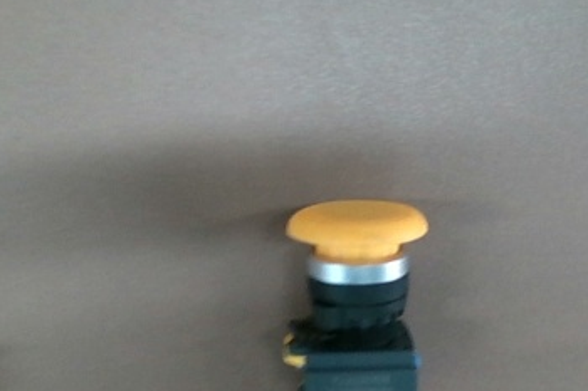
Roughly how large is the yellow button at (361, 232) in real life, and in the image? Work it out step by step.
Physical span ≈ 4.0 cm
Opposite edges: (288, 232), (425, 232)
Span in pixels = 425 − 288 = 137 px
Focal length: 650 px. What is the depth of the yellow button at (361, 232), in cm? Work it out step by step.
Depth = focal length × physical span ÷ span in pixels = 650 × 4.0 ÷ 137 = 19.0 cm
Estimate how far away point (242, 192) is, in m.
0.198
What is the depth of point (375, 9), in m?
0.187
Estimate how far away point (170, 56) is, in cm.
18.6
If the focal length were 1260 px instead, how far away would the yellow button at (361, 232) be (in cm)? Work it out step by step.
Depth = focal length × physical span ÷ span in pixels = 1260 × 4.0 ÷ 137 = 36.8 cm
